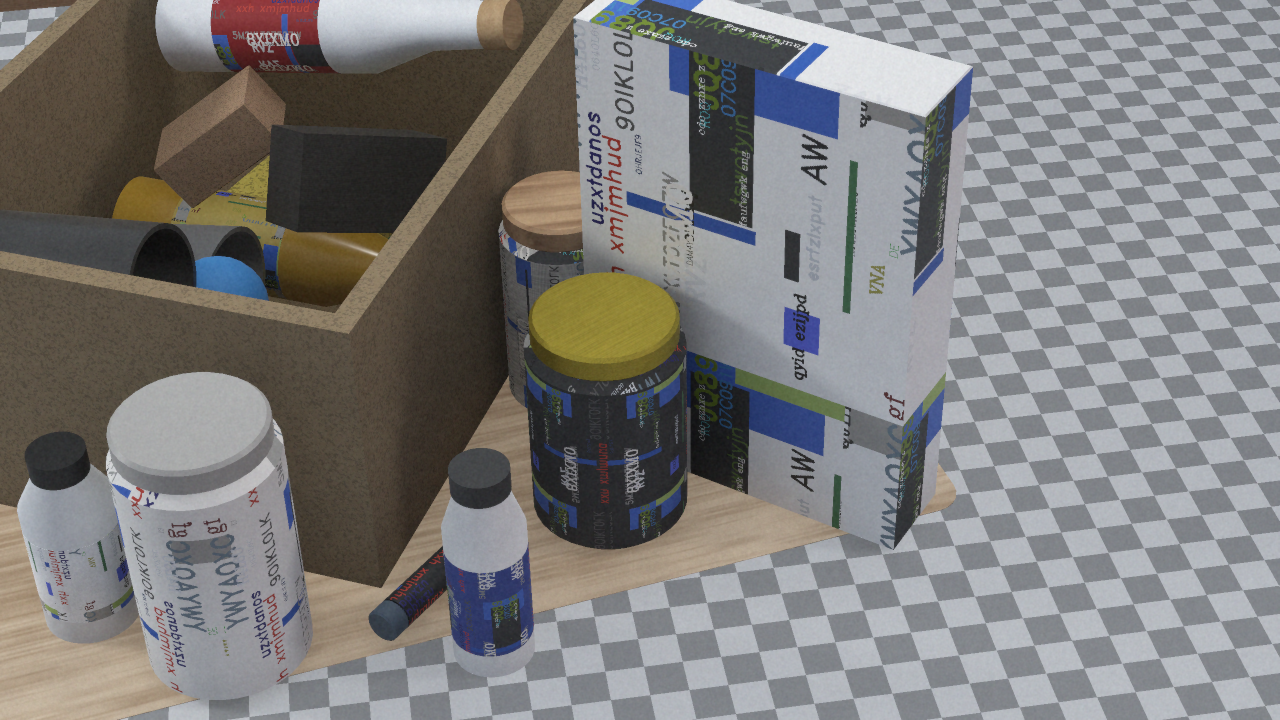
(1) From where the camera stands, is the box at x=219, y=137 or the bottle at x=487, y=566 closer?
Solution: bottle
(2) Quick check: how far is the block at x=348, y=177 from the box at x=219, y=137? (in centimetres) Number only.
Solution: 9.5
(3) Would you say the block at x=348, y=177 is behind the spot at x=230, y=713, depth-wise, from the camera's view? Reply YES or NO.
Solution: YES
(4) Would you say the spot at x=238, y=523 sits under 150 cm away from the camera? Reply YES or NO.
Solution: YES
